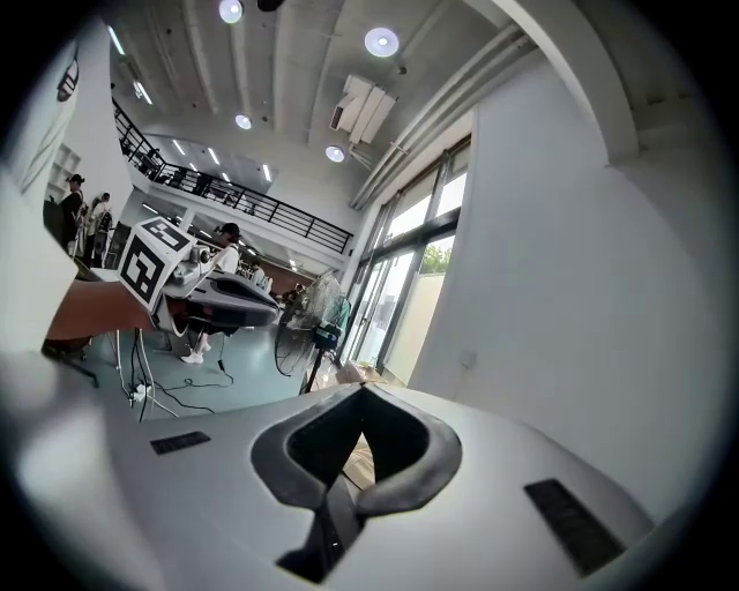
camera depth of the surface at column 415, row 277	2.20 metres
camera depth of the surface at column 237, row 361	2.05 metres
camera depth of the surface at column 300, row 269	6.51 metres
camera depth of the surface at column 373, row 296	3.03 metres
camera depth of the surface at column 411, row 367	1.69 metres
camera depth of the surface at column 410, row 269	2.32 metres
